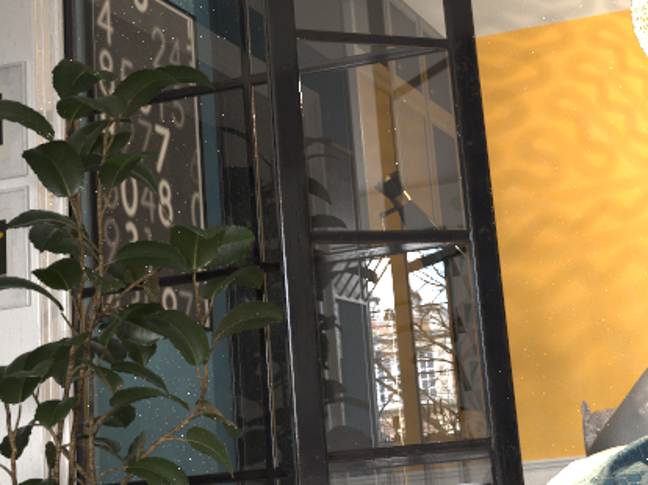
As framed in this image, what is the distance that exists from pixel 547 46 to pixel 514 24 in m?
0.20

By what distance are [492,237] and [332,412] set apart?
0.68 meters

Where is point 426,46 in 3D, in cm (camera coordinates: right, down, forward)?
(29, -55, 386)

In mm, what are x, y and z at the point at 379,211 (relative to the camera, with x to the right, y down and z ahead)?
(149, -82, 3705)

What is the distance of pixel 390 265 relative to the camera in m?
3.69

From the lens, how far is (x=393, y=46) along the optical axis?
12.5 feet

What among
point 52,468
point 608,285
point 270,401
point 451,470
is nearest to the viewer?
point 52,468

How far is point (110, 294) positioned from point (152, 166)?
0.41m

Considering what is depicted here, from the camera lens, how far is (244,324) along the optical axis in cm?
385

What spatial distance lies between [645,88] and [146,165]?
2992mm

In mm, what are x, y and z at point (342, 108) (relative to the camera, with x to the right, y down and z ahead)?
(48, -360, 3714)

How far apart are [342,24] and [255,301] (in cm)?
79

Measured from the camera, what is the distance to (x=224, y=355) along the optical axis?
410cm

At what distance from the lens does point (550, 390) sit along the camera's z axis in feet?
21.0

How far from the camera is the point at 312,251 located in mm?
3594

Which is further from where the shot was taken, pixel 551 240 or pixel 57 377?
pixel 551 240

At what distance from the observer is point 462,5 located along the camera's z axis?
3926mm

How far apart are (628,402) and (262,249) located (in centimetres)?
197

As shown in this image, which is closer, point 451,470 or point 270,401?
point 451,470

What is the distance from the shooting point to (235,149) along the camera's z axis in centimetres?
417

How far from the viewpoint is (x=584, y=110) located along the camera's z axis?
21.3 feet

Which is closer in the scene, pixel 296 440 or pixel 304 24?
pixel 296 440

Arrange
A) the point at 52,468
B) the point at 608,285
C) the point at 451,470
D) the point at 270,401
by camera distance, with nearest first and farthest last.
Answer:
the point at 52,468
the point at 451,470
the point at 270,401
the point at 608,285
